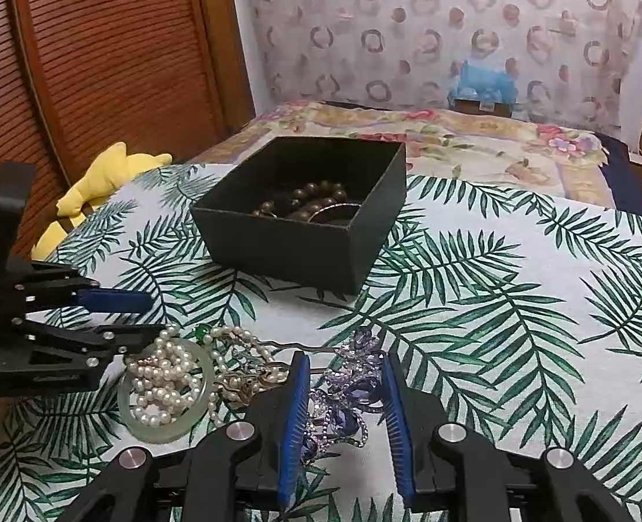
1.9 metres: is the spot at pixel (214, 4) farther than that from the camera? (Y/N) N
Tell me the distance between the camera and the spot at pixel (358, 111). 1.387 metres
What's the camera's distance to the spot at pixel (568, 170)? 0.883 metres
Less than 1 metre between the lens and the spot at pixel (309, 40)? (Y/N) N
0.1 metres — is the spot at pixel (55, 272) closer than that to the camera? (Y/N) N
